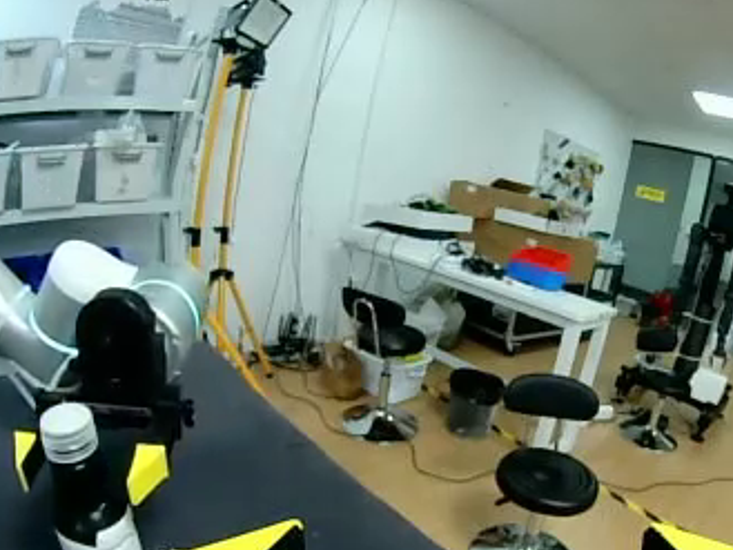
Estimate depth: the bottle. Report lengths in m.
0.26
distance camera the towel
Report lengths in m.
Not in frame.
